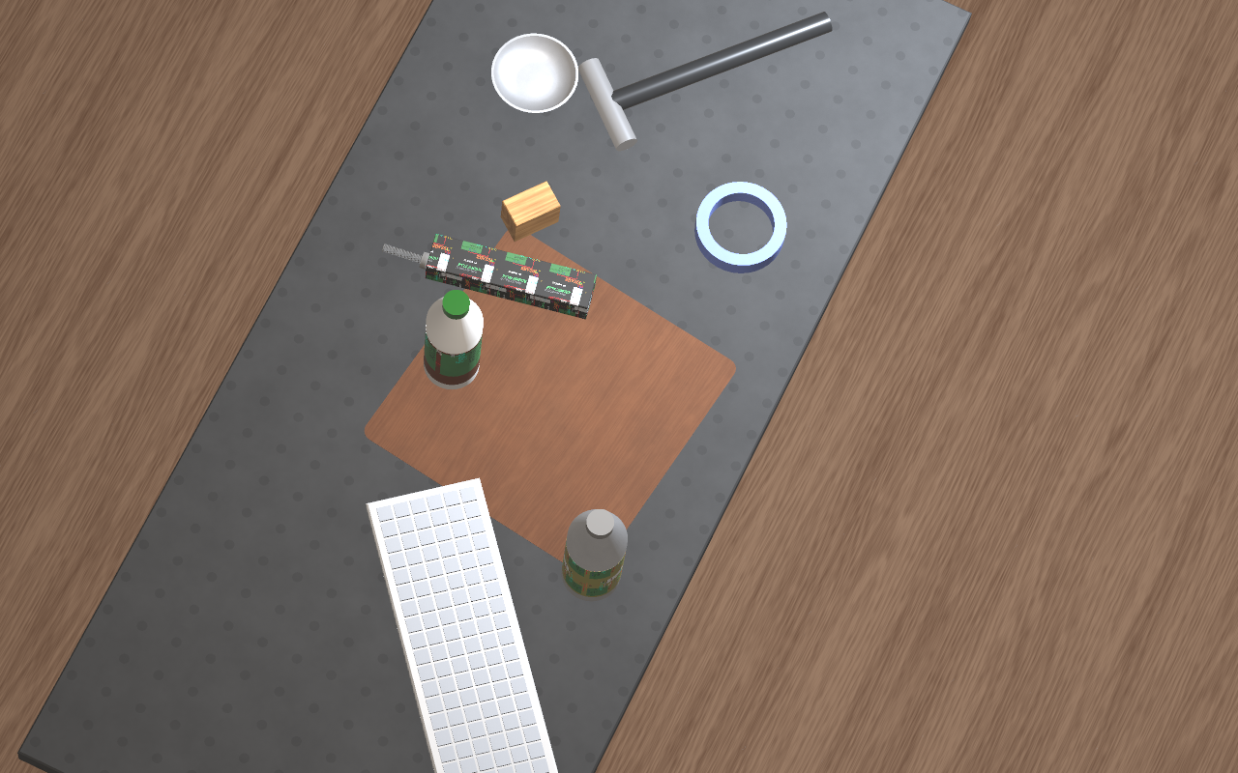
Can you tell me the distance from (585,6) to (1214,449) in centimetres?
122.3

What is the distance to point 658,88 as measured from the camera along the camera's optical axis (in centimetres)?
514.0

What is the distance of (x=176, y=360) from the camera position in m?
5.876

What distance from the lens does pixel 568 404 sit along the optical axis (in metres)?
5.020

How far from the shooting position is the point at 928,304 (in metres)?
5.972

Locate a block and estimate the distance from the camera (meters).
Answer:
(530, 211), 5.048 meters

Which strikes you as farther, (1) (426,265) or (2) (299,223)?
(2) (299,223)

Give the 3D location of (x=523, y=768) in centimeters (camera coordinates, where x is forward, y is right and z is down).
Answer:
(484.8, -10.4, 41.6)

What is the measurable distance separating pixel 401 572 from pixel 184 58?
52.53 inches

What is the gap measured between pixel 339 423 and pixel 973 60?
1.452 m

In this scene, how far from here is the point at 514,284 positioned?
16.498 ft

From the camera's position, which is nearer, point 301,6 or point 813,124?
point 813,124

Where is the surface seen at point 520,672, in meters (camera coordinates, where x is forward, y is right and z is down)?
(4.887, -0.108, 0.314)

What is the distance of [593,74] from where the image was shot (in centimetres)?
513.8

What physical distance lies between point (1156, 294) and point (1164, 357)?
91 millimetres

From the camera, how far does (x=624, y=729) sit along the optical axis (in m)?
5.736

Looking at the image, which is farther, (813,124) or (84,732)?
(813,124)

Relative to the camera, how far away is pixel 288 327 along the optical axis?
503.2 centimetres
